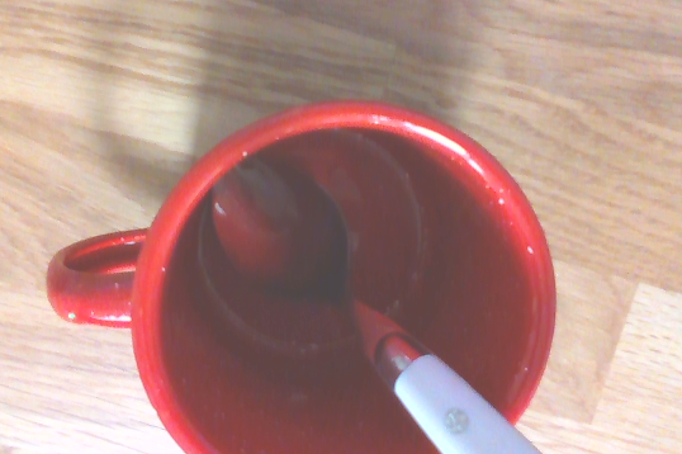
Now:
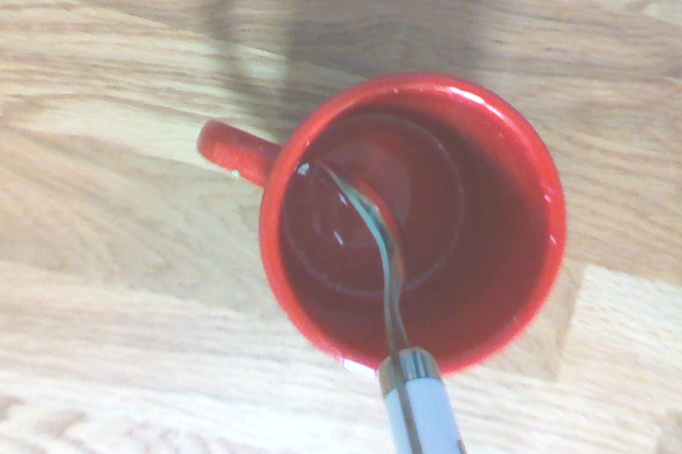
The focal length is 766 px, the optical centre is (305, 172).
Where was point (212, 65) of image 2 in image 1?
[183, 16]
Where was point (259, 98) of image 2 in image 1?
[242, 61]
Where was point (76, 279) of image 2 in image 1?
[2, 284]
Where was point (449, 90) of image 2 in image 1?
moved
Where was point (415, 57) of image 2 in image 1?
[442, 17]
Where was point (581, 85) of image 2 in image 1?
[647, 61]
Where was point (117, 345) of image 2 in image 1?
[53, 367]
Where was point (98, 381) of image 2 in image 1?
[28, 410]
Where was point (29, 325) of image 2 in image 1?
out of view
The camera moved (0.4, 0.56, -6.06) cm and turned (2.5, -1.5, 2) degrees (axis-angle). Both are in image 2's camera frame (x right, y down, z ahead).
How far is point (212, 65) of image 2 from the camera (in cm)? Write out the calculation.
Same point in image 1: (183, 16)
Lens distortion: small
Corrected for the turn = (183, 16) rotated by (-2.5, 1.5, -2) degrees = (200, 55)
Parallax in x = 200 − 212 = -12 px
Pixels from centre = 200 − 305 = -105 px
Depth = (focal length × move right − pixels from centre × move ahead) / parallax = (766 × 0.4 − (-105) × (-6.06)) / (-12) = (306.4 − 636.3) / (-12) = -329.9 / (-12) = 27.5 cm
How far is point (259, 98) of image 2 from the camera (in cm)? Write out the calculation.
Same point in image 1: (242, 61)
Lens distortion: small
Corrected for the turn = (242, 61) rotated by (-2.5, 1.5, -2) degrees = (259, 97)
Parallax in y = 97 − 98 = -1 px, too small to triangulate
Estimated depth ≈ 28.7 cm
